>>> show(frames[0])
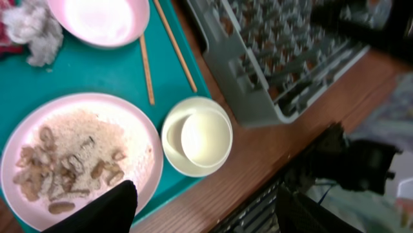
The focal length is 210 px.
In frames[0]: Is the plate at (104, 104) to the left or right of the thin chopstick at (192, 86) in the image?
Left
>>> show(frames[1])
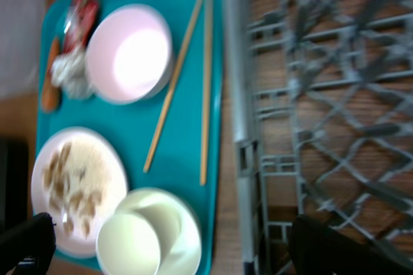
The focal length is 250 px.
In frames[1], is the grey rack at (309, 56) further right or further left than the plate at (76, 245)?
Right
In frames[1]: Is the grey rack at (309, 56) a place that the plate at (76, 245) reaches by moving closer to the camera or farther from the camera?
Closer
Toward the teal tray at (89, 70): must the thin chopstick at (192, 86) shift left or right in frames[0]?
Left
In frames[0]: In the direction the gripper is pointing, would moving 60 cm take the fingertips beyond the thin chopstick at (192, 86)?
Yes
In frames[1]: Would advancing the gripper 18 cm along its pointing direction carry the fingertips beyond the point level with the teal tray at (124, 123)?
No
